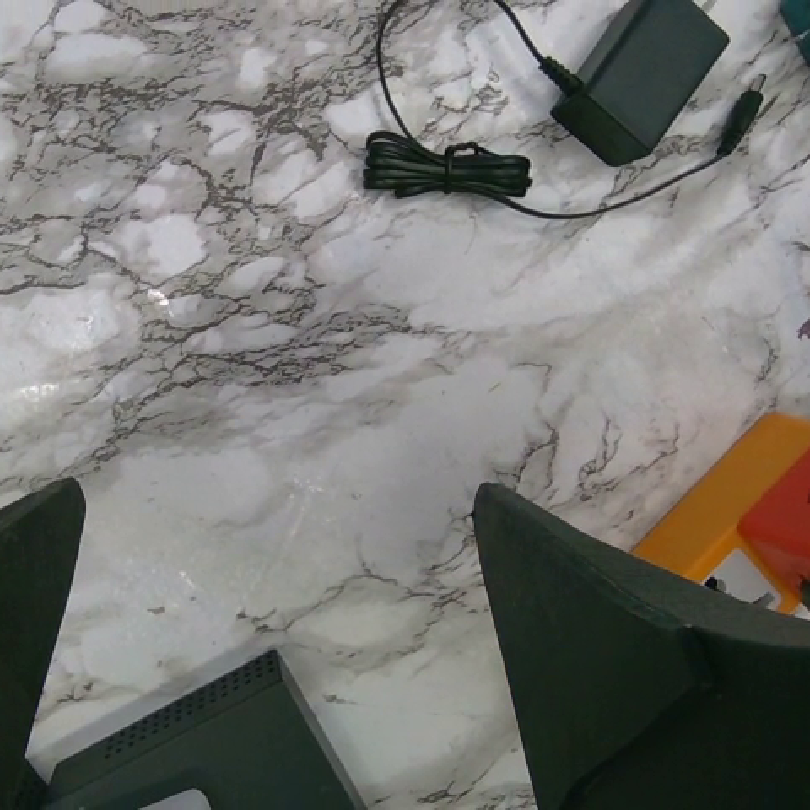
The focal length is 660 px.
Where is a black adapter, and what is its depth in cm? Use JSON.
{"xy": [660, 46], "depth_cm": 22.8}
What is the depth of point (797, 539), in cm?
22.7
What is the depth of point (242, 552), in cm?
26.1
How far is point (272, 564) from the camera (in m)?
0.263
